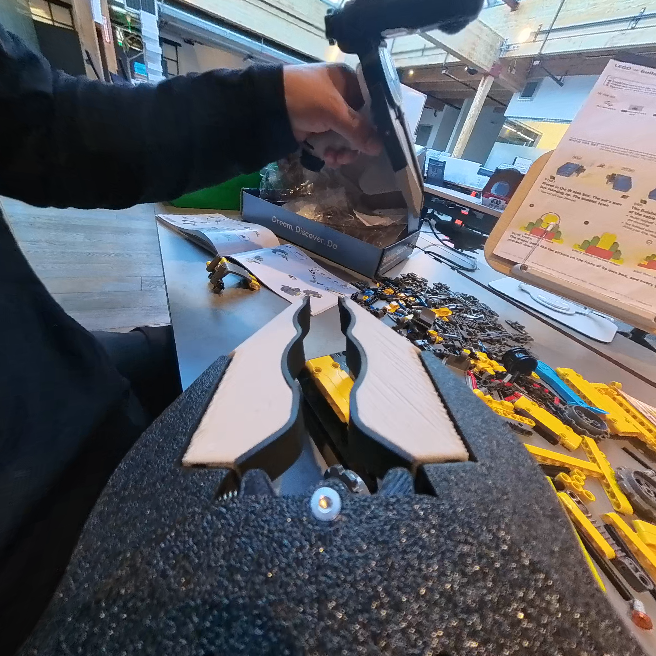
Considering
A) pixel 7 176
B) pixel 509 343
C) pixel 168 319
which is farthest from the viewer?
pixel 168 319

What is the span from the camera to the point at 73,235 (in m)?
1.804

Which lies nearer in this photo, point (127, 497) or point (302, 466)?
point (127, 497)

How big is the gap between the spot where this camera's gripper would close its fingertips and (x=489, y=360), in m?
0.277

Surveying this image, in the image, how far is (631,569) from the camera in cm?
17.2

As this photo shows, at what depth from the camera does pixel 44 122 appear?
0.237m

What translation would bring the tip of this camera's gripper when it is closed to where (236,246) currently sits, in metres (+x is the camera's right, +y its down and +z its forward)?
(-0.143, -0.113, 0.279)

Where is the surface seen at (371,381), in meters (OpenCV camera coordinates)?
(0.013, 0.017, 0.085)

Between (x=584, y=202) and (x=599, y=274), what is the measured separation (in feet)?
0.415

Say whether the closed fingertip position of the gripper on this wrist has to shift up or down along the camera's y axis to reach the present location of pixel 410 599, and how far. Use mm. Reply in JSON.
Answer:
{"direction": "down", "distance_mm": 54}

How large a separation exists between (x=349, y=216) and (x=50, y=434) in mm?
497

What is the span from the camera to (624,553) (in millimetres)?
178

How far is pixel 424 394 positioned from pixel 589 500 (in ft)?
0.769

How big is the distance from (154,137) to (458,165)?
509.1 centimetres

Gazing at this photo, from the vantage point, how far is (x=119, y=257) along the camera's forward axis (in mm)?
1688

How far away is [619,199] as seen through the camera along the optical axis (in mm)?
447

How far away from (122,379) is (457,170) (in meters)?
5.162

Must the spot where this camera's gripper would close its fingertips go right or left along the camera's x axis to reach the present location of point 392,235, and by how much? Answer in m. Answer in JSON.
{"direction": "right", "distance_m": 0.123}

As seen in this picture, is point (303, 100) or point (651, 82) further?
point (651, 82)

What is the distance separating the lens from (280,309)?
33.6cm

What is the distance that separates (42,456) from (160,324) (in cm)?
128.6

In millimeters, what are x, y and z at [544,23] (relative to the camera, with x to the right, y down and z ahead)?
(3827, -5383, 4859)

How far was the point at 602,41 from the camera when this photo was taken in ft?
14.392

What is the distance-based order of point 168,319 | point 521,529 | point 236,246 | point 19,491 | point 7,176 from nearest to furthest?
point 521,529, point 19,491, point 7,176, point 236,246, point 168,319

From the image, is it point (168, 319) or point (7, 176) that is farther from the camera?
point (168, 319)

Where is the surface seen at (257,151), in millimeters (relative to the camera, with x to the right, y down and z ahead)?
(-76, -190, 296)

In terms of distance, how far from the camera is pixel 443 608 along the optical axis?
0.131 feet
